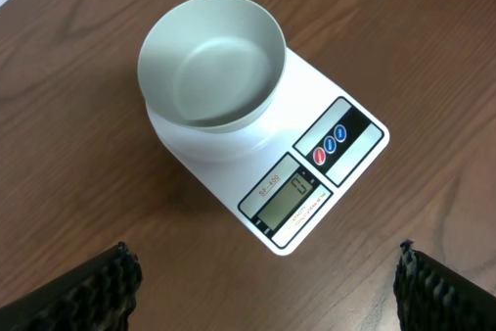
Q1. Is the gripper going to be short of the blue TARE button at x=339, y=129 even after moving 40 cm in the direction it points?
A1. Nope.

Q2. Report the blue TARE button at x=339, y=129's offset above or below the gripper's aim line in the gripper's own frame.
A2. The up/down move of the end effector in its own frame that lines it up with the blue TARE button at x=339, y=129 is 3.6 cm down.

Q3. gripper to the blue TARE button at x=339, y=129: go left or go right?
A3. With respect to the fingers, the blue TARE button at x=339, y=129 is located on the right.

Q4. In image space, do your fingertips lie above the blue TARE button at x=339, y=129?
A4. Nope.

